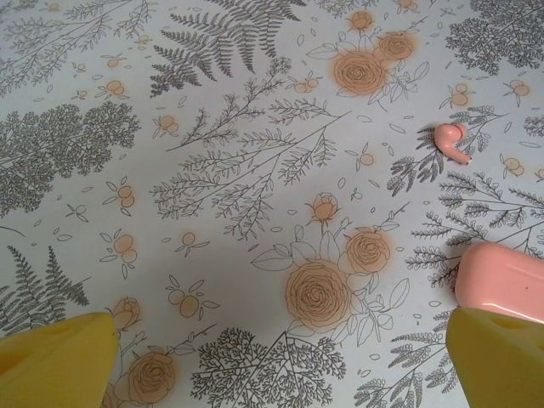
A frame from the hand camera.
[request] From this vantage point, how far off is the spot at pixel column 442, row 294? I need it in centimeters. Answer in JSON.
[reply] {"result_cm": 19.6}
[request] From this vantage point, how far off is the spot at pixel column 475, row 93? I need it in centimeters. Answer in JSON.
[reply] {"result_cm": 24.8}
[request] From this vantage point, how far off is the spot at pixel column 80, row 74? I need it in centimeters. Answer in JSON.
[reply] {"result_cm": 27.0}
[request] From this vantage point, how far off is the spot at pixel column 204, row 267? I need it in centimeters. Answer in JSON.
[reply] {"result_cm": 20.8}
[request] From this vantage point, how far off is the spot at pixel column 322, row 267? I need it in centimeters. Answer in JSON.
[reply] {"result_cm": 20.5}
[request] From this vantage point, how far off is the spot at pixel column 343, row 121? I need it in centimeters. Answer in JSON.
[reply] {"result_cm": 24.3}
